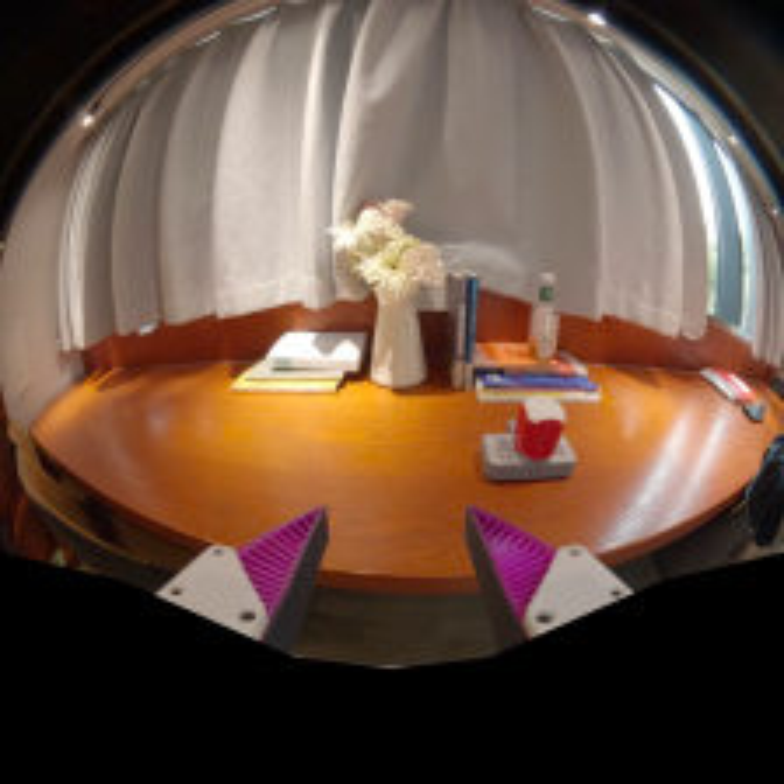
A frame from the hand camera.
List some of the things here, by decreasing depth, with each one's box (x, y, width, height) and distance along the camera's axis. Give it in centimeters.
- book: [245, 357, 98, 25], 71.8 cm
- book: [266, 332, 102, 39], 69.6 cm
- book: [231, 374, 109, 18], 68.7 cm
- book: [472, 343, 116, 35], 65.4 cm
- white vase: [371, 290, 56, 98], 63.6 cm
- book: [476, 371, 122, 21], 62.8 cm
- clear plastic bottle: [528, 273, 32, 84], 59.1 cm
- book: [448, 273, 21, 115], 57.4 cm
- gray stand: [483, 434, 95, 46], 39.3 cm
- red and white box: [514, 396, 53, 62], 35.1 cm

